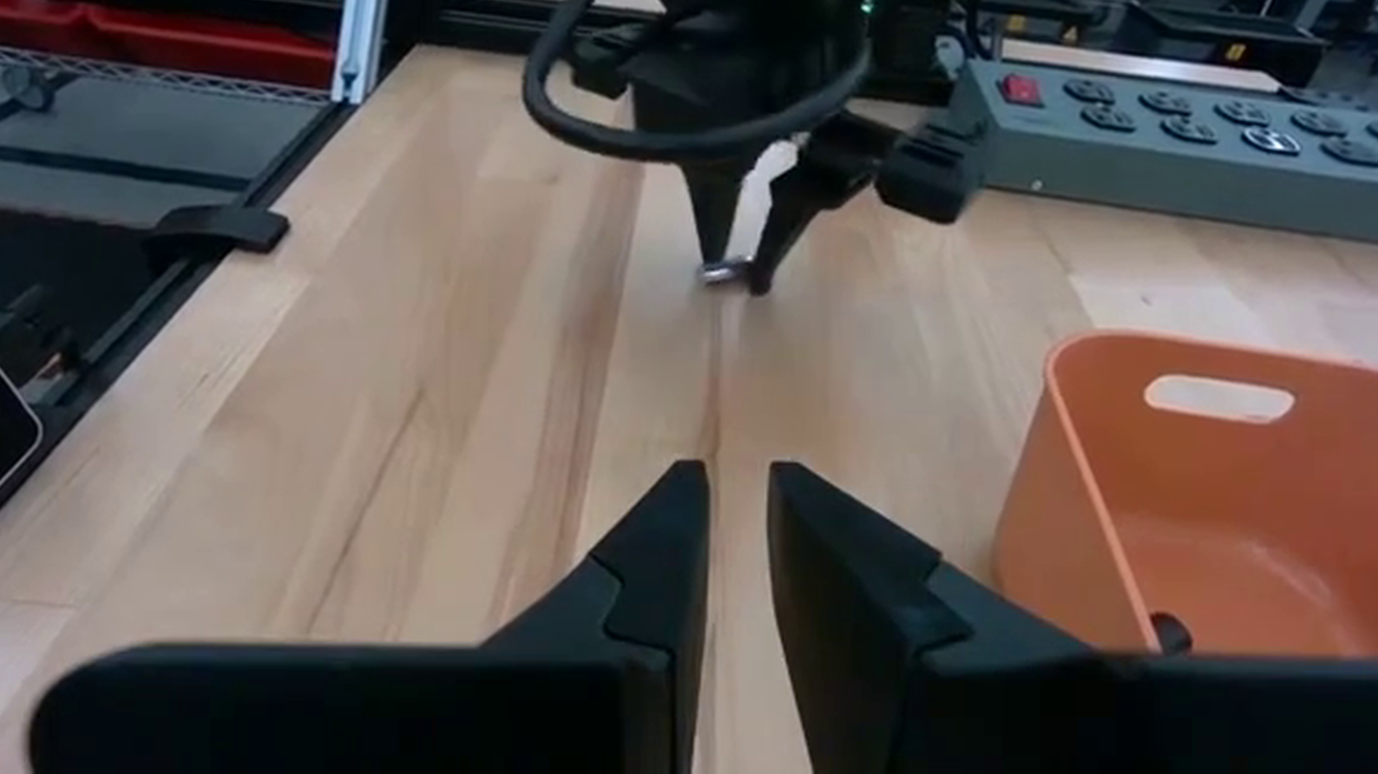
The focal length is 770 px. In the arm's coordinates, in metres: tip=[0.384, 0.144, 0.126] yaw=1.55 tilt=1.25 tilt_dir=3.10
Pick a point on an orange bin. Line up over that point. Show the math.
Orange bin: at (1206, 515)
Going straight down, the gripper lands: below the image
Gap right in the image ≈ 0.183 m
Gap up in the image ≈ 0.096 m
Image right, in the arm's axes = (cos(yaw), sin(yaw)) = (cos(1.55), sin(1.55)) = (0.021, 1.000)
Image up, in the arm's axes = (-sin(yaw), cos(yaw)) = (-1.000, 0.021)
Move = gap right × image right + gap up × image up = 0.183 × (0.021, 1.000) + 0.096 × (-1.000, 0.021) = (-0.092, 0.185) m
New position = tip + move = (0.384, 0.144) + (-0.092, 0.185) = (0.292, 0.329) m
Distance to move = √((-0.092)² + 0.185²) = 0.207 m
Lined up before moving (within 0.02 m)? 0.207 ≥ 0.02, so no
